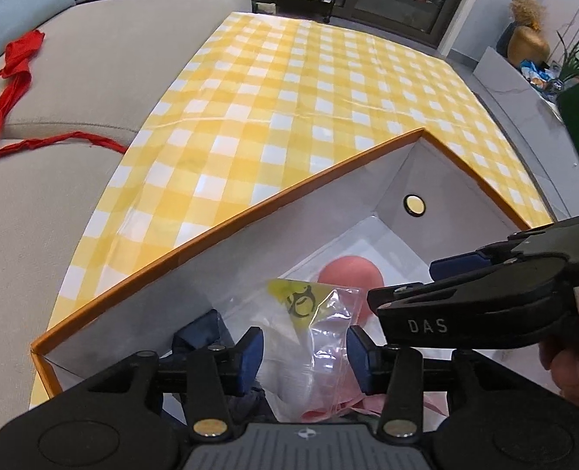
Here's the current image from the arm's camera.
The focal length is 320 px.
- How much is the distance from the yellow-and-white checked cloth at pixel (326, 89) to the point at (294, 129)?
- 137 mm
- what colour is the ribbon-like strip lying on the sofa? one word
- Red
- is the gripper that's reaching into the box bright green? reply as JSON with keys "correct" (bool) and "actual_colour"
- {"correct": false, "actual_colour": "black"}
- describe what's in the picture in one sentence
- A black gripper reaches into a box with a brown rim holding a clear plastic bag and a few pink and dark items, on a table with a checked cloth next to a sofa.
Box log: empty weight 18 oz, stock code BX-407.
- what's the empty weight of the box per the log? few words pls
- 18 oz
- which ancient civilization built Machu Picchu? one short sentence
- The Inca built Machu Picchu in the 15th century.
